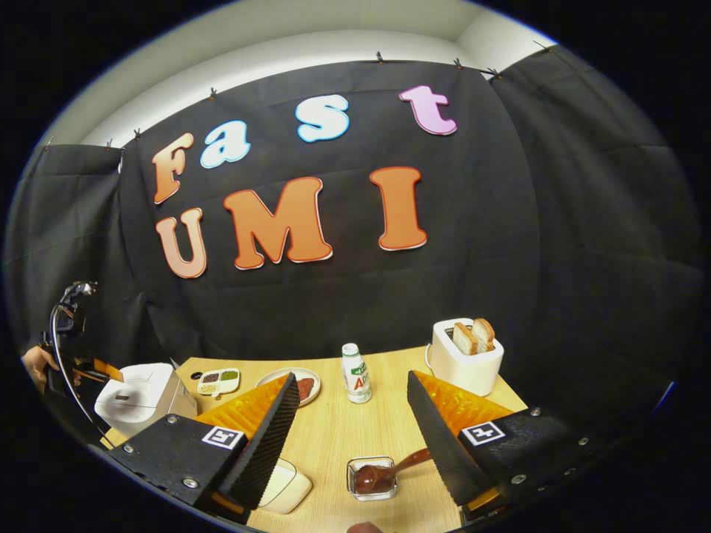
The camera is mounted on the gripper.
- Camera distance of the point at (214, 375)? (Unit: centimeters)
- The camera is 65.0 centimeters from the point at (214, 375).
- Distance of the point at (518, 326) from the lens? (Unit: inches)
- Its depth is about 30.7 inches.
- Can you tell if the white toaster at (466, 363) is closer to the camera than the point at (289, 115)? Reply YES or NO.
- YES
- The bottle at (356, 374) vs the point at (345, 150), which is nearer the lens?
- The bottle at (356, 374), by the look of it.
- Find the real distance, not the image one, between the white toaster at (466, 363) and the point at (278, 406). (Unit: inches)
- Roughly 16.8 inches.
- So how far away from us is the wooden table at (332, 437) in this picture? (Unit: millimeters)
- 391 millimeters, roughly.
